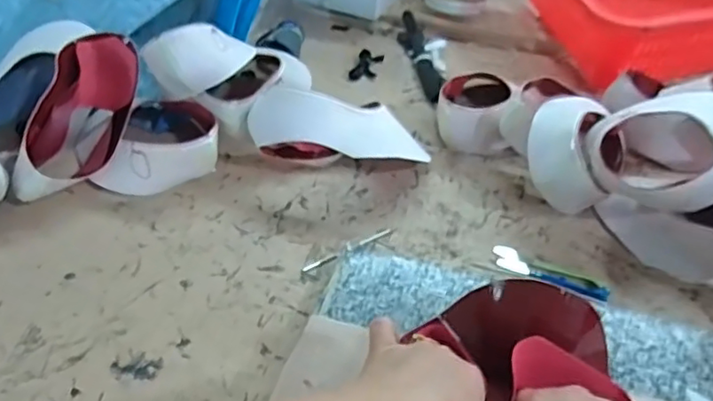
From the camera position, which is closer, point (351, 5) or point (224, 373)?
point (224, 373)

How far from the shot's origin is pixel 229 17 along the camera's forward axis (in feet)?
2.479

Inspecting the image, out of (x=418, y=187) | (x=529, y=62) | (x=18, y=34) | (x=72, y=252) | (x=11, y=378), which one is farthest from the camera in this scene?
(x=529, y=62)

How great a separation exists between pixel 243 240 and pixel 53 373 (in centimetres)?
18.9

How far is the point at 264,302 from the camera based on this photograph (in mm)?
513

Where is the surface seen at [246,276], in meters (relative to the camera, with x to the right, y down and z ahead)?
(-0.098, 0.067, 0.533)

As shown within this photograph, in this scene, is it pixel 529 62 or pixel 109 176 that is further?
pixel 529 62

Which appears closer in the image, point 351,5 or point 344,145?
point 344,145

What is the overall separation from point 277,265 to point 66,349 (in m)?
0.181

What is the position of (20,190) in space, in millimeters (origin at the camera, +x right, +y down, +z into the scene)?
(-312, -9, 559)

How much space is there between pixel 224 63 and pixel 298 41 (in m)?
0.202

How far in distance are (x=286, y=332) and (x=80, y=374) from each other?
15.9 centimetres

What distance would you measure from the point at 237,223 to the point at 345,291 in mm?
141

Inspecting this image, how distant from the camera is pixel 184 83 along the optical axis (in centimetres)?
59.0

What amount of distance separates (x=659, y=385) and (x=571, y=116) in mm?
240

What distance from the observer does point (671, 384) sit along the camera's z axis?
449 millimetres

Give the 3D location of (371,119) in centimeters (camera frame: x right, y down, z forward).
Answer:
(1.4, -8.0, 59.1)

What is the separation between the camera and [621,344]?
474 millimetres

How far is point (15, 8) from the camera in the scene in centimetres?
68.7

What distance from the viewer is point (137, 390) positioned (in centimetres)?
45.1

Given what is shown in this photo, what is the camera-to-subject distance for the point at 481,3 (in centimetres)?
83.8

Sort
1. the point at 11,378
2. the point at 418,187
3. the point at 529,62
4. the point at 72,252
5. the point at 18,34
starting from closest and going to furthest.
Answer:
the point at 11,378, the point at 72,252, the point at 418,187, the point at 18,34, the point at 529,62

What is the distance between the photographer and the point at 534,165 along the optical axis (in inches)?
22.01
